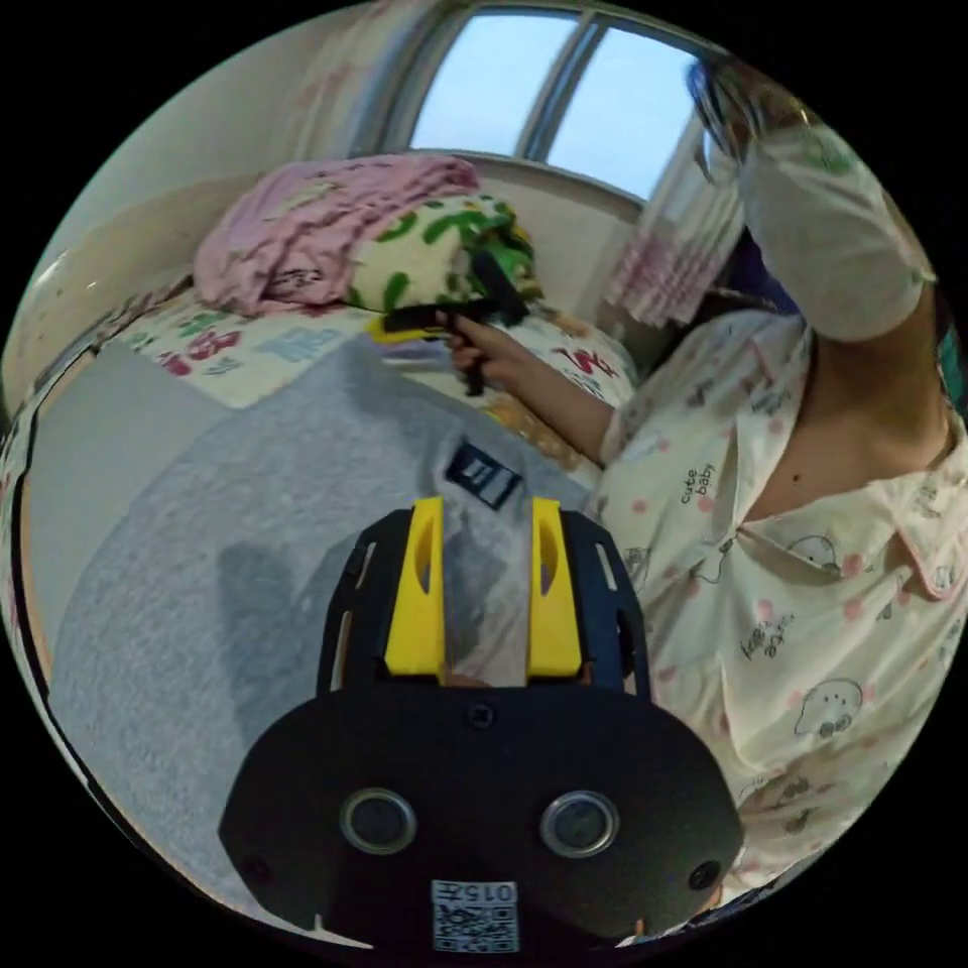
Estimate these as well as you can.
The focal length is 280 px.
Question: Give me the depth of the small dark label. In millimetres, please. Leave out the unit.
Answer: 366

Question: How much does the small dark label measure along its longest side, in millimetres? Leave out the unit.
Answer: 86

